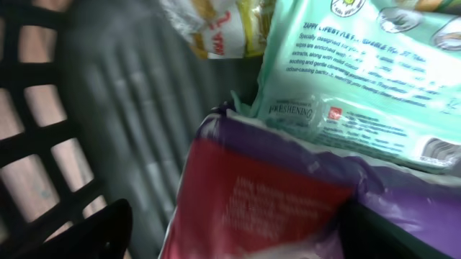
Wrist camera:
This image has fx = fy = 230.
Moving straight along its axis, the tool tip reaches the level of the green packet at 359,93 after 0.8 in.
For a straight-on approach to the green packet at 359,93, shift the end effector 2.1 in right and 1.7 in up.
